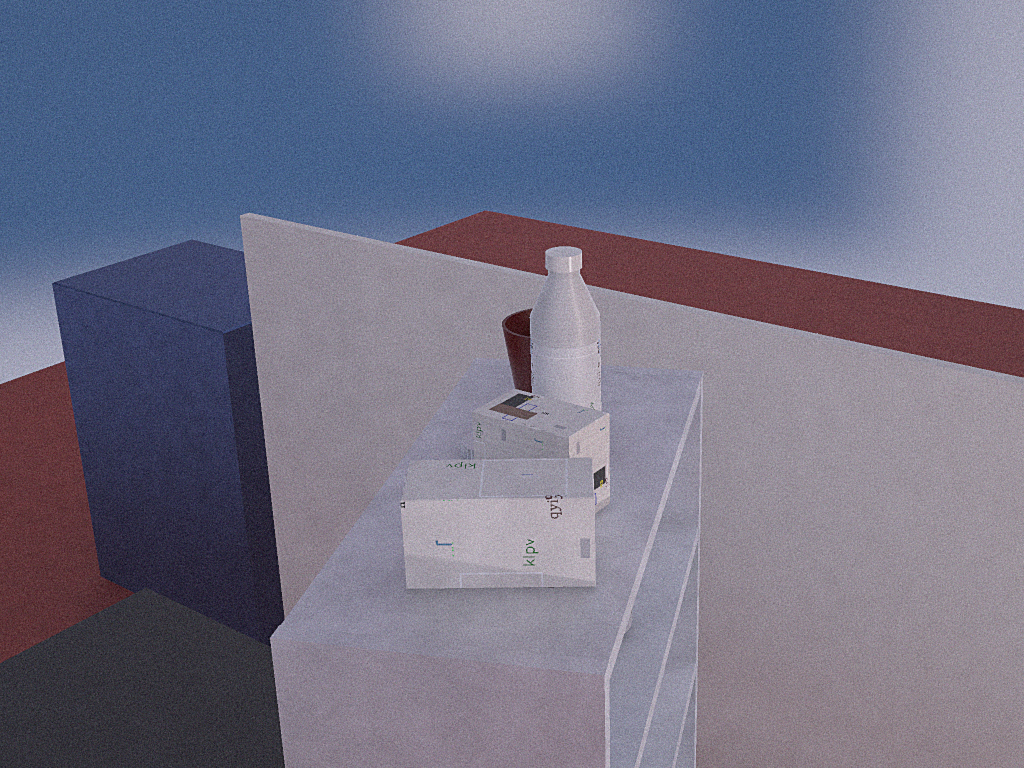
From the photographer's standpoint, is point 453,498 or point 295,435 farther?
point 295,435

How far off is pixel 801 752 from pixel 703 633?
20.9 cm

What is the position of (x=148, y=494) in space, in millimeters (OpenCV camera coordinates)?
(-944, 287, 3658)

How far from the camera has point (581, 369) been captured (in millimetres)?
1161

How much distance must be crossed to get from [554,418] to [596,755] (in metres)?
0.27

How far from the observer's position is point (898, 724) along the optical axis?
1836mm

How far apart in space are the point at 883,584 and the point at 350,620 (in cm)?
99.3

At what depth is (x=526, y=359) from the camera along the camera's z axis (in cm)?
126.6

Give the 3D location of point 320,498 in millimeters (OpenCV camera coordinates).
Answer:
(-335, 200, 2464)

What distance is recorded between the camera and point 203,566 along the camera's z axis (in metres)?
3.60

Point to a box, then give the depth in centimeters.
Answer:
(499, 523), 99.4 centimeters

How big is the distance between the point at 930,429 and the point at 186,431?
220.5 cm

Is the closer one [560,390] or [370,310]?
[560,390]

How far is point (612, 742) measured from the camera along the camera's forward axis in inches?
43.59

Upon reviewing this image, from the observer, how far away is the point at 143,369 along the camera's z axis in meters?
3.49

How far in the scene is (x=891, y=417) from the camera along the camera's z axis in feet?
5.57

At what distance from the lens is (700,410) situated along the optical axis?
138.1 centimetres

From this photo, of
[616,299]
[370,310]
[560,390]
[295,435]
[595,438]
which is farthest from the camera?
[295,435]
